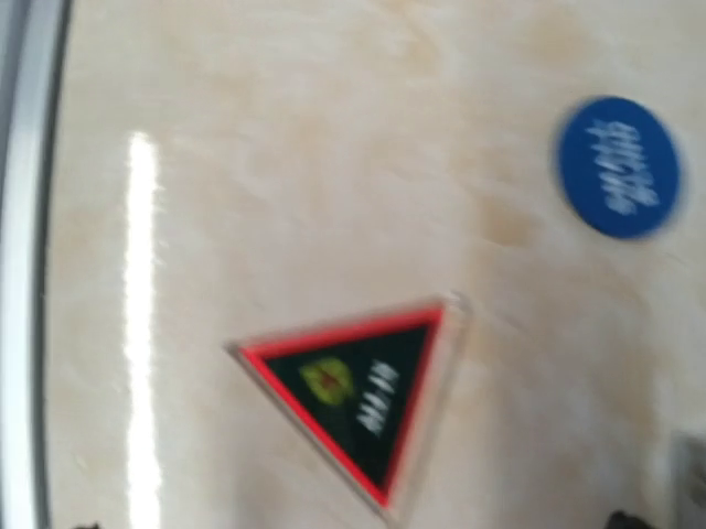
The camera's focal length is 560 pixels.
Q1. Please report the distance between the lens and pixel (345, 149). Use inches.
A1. 6.8 inches

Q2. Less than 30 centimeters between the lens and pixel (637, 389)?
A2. yes

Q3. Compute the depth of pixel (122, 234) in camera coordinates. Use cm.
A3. 16.3 centimeters

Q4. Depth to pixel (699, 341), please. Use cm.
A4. 17.0 centimeters

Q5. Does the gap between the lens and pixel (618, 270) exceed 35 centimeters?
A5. no

